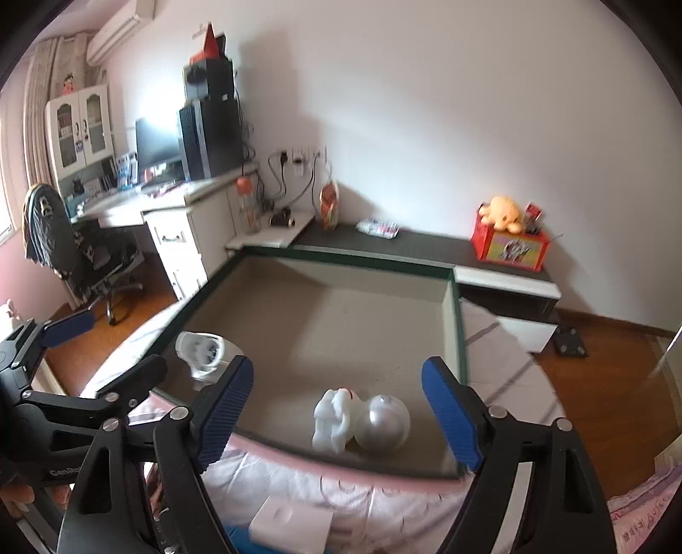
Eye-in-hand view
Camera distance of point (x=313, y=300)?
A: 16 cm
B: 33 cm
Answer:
B
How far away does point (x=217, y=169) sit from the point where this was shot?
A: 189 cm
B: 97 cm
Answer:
B
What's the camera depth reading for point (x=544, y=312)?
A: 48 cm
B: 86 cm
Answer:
B
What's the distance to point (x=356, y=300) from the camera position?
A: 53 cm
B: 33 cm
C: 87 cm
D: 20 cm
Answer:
B
